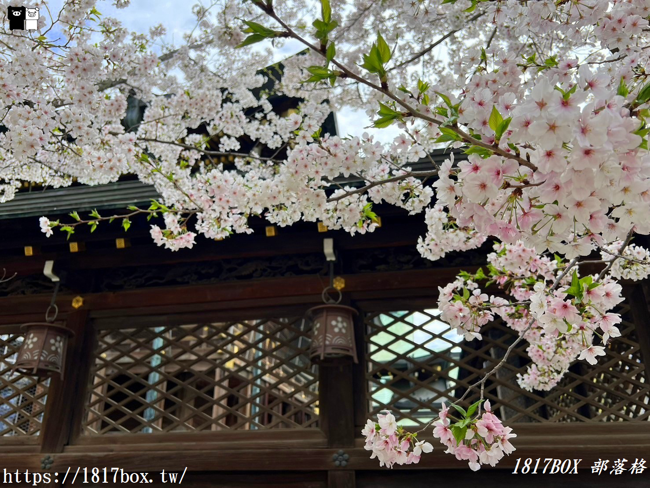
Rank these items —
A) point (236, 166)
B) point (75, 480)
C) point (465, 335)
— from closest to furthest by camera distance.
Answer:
point (465, 335) < point (75, 480) < point (236, 166)

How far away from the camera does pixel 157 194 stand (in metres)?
4.72

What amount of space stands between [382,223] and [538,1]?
2188 millimetres

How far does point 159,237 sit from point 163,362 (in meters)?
1.34

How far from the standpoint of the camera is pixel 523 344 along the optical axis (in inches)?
169

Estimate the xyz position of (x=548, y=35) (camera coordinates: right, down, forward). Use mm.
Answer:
(1680, -1566, 3629)

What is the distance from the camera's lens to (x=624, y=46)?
2.16 m

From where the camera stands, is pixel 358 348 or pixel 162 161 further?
pixel 162 161

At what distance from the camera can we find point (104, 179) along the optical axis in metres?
4.10

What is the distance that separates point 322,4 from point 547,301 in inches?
51.6

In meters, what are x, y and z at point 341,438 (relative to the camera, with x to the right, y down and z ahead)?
(0.12, 1.43, 3.57)

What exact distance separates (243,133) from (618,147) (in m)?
4.87

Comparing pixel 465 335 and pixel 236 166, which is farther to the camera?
pixel 236 166

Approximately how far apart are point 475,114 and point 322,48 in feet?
1.84

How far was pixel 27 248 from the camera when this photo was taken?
169 inches

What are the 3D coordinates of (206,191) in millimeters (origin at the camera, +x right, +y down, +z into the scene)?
(-878, -389, 3570)

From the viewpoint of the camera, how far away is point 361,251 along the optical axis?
430cm

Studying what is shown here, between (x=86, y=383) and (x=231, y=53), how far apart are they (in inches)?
140

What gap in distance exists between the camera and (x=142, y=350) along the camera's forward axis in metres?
12.4

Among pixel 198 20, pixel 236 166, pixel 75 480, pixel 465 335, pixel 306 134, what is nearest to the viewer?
pixel 465 335

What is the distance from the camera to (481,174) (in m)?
1.39

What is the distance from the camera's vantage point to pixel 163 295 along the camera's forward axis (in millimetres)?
4355

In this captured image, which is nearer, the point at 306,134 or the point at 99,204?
the point at 306,134
